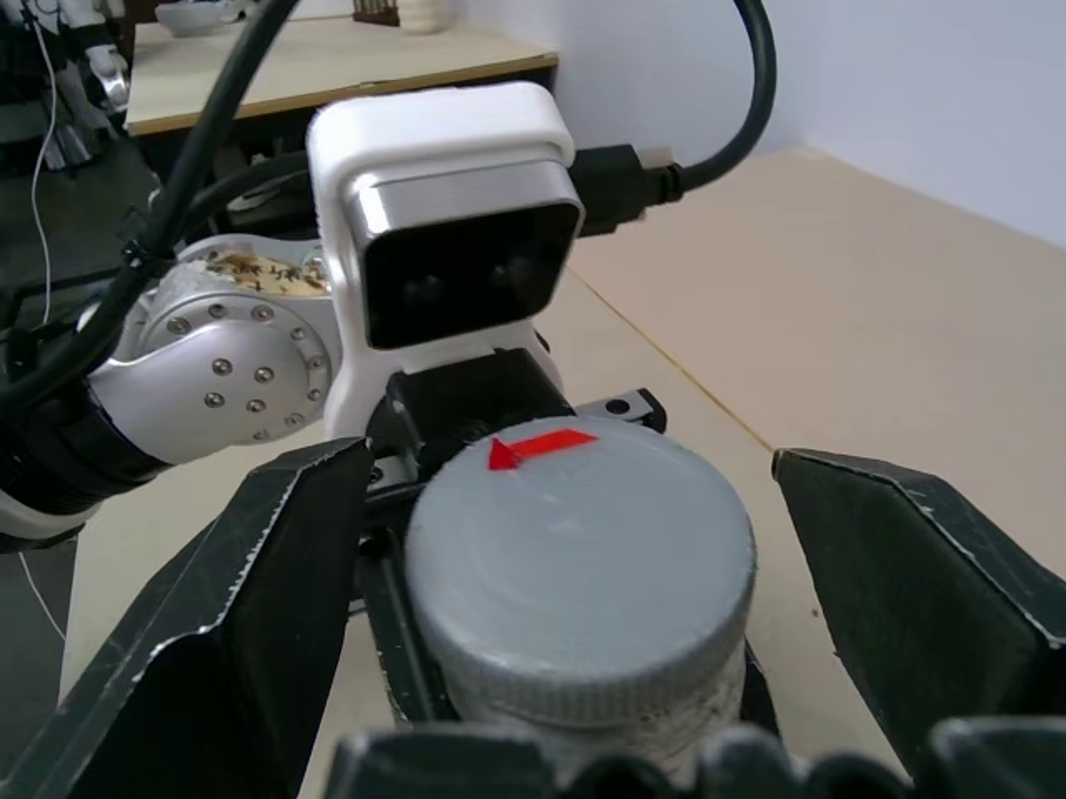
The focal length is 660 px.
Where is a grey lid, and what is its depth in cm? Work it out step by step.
Pixel: (578, 578)
Edges: (407, 570), (753, 570)
Apparent size = 753 − 407 = 346 px
Actual size ≈ 4.5 cm
Distance from the camera = focal length × actual size ÷ apparent size = 660 × 4.5 ÷ 346 = 8.6 cm
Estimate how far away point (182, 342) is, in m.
0.193
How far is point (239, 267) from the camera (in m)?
0.196
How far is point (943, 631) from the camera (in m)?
0.066
